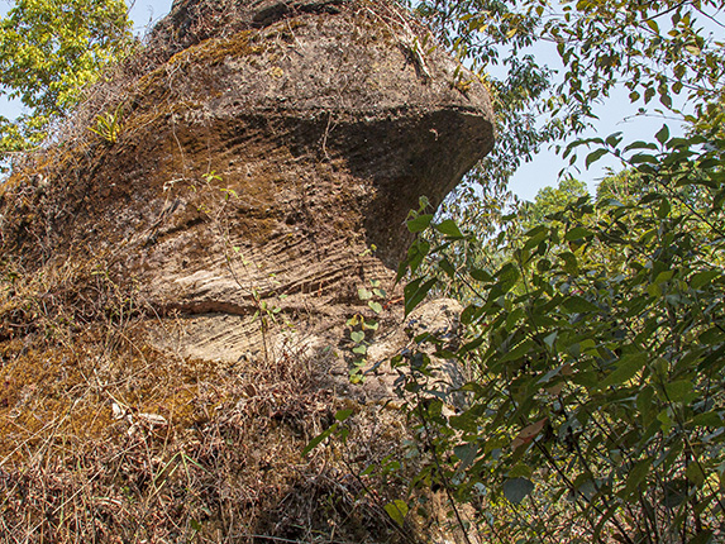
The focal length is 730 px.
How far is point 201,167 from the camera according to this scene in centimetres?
517

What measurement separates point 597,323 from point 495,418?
14.1 inches

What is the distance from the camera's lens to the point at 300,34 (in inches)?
223

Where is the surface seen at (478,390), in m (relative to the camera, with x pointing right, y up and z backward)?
(0.30, -0.31, -1.97)

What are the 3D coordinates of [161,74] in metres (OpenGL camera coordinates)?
(-1.58, 1.55, -5.61)

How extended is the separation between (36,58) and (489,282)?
21.6 meters

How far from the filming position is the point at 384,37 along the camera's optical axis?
574 cm

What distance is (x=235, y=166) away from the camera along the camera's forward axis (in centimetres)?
521

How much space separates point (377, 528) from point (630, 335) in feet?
6.23

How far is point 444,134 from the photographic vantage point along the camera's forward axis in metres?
5.70

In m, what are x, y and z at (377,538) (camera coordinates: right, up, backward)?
(0.07, -1.37, -3.73)

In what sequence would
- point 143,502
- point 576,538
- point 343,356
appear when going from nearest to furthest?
1. point 576,538
2. point 143,502
3. point 343,356

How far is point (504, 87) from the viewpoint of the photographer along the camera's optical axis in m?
16.9

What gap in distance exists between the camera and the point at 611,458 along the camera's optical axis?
200 centimetres

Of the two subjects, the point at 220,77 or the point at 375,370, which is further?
the point at 220,77

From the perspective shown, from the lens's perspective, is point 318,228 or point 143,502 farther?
point 318,228

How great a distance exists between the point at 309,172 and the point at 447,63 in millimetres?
1461

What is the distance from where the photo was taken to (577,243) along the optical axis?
7.13 feet

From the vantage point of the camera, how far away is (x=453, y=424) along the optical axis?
6.60 ft

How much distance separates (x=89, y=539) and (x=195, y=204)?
2.43 metres

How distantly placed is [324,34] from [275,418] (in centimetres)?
305

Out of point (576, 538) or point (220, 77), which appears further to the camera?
point (220, 77)

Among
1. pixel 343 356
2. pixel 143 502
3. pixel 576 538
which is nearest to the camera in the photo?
pixel 576 538
